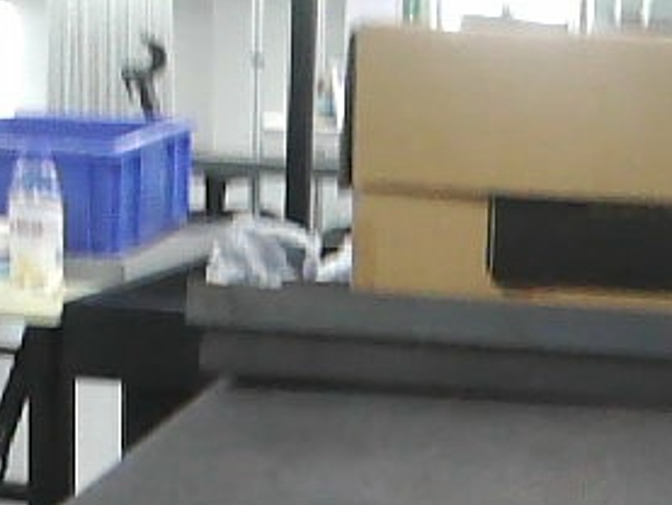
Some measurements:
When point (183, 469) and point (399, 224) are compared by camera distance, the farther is point (399, 224).
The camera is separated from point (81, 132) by 201.0 centimeters.
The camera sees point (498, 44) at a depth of 94.9 centimeters.
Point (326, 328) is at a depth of 96.7 centimeters.
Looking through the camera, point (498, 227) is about 95.5 centimeters away.
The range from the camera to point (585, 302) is 95.1 centimeters.
